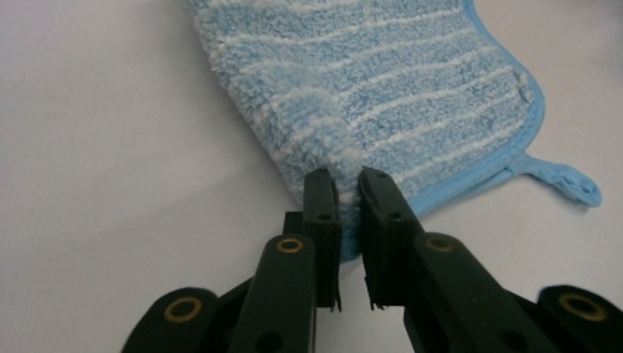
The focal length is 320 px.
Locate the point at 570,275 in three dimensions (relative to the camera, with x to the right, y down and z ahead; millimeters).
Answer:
(122, 47, 149)

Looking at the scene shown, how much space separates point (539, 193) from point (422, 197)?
10.0 centimetres

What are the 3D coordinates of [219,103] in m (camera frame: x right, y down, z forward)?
(-0.038, -0.030, 0.131)

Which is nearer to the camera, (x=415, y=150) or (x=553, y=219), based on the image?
(x=415, y=150)

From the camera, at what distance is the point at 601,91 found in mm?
213

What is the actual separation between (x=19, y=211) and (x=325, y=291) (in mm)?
98

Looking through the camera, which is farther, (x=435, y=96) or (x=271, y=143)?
(x=435, y=96)

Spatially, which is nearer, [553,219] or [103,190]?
[103,190]

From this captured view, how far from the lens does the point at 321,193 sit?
77 millimetres

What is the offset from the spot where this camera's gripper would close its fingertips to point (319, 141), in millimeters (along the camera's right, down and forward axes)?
(-7, -17, -25)

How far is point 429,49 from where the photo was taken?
0.449 ft

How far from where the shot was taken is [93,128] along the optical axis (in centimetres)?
11.3

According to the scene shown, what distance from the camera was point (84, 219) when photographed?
10.3 cm

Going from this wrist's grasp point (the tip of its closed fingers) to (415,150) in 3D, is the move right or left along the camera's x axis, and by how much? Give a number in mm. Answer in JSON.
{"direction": "right", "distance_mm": 25}

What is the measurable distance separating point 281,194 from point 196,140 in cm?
3.9

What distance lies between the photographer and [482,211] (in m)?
0.15

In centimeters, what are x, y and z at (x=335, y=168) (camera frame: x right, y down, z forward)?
(0.6, -0.2, 8.7)

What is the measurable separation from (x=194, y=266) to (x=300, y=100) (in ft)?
0.21

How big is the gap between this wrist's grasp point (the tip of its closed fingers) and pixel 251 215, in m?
0.03

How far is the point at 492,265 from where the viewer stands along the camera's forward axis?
14.0 centimetres

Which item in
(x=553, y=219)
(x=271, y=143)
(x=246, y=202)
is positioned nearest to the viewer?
(x=271, y=143)

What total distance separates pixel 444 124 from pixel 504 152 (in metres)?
0.03

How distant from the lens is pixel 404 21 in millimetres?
147

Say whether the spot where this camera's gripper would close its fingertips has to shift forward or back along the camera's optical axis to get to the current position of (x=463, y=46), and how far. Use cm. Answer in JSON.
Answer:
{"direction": "forward", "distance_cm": 3.7}

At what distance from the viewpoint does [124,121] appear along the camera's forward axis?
0.385ft

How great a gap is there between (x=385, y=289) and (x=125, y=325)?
7.9cm

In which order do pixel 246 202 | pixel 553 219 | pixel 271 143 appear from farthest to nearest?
pixel 553 219, pixel 246 202, pixel 271 143
